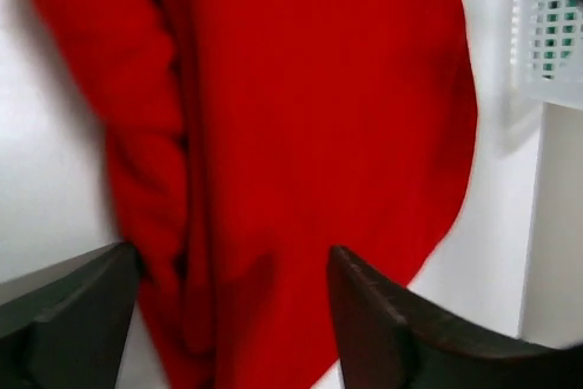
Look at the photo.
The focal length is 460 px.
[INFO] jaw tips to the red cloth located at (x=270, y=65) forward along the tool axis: 1.9 in
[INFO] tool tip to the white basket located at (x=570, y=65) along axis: 10.8 in
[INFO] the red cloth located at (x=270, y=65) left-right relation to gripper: Right
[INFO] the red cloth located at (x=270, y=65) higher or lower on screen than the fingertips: Higher
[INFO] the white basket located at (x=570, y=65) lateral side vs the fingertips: Right
